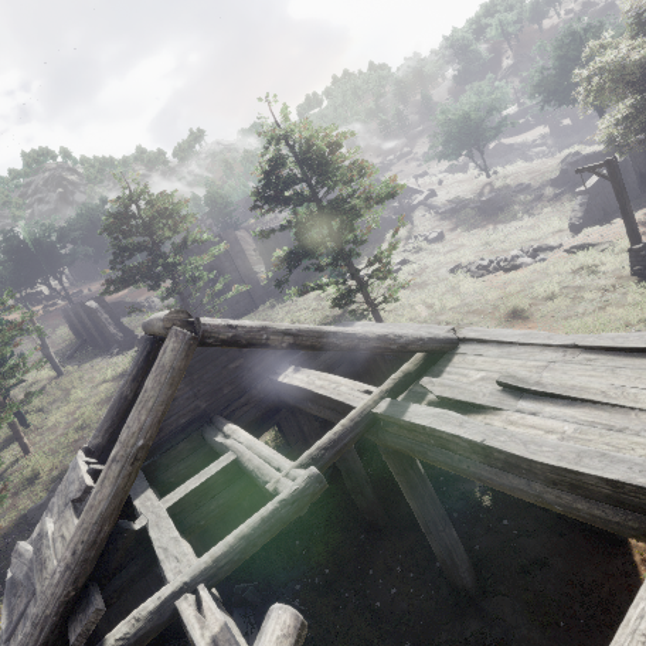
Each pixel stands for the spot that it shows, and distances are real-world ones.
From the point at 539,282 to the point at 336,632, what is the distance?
1663cm

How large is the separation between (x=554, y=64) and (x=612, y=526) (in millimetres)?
49764

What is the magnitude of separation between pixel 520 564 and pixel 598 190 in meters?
28.0

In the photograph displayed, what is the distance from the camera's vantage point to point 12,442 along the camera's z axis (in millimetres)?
24946

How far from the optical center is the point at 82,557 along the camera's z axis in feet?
18.4

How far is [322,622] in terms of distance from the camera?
10.1 meters

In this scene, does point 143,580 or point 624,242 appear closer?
point 143,580

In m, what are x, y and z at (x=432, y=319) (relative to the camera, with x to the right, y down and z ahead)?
(5.03, -0.23, 21.32)

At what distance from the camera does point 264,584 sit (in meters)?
11.3

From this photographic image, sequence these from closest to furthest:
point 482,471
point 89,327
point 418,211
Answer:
point 482,471
point 89,327
point 418,211

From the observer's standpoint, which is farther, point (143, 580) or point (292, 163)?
point (292, 163)

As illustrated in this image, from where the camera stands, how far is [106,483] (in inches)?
228

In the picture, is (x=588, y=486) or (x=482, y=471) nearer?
(x=588, y=486)

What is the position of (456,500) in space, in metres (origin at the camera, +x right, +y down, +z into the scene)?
(3.25, 4.33, 11.66)

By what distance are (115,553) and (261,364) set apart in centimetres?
638

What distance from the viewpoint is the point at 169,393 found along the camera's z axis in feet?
20.1

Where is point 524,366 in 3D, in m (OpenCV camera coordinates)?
(3.21, 0.66, 7.49)

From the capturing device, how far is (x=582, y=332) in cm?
1497

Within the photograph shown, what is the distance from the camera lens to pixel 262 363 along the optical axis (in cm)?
1203

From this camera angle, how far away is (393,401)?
805 centimetres

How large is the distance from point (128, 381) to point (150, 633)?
549cm

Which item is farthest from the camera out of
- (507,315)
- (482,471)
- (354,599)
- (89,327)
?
(89,327)

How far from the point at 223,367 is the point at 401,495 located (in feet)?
18.7
